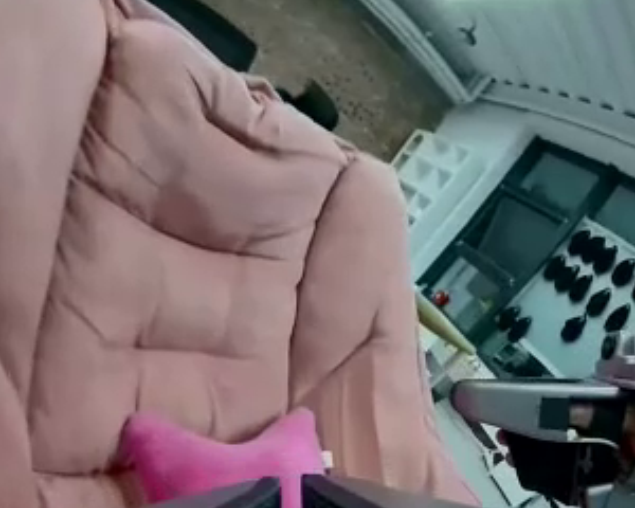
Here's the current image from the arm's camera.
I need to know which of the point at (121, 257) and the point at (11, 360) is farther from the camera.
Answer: The point at (121, 257)
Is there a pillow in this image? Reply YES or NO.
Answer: YES
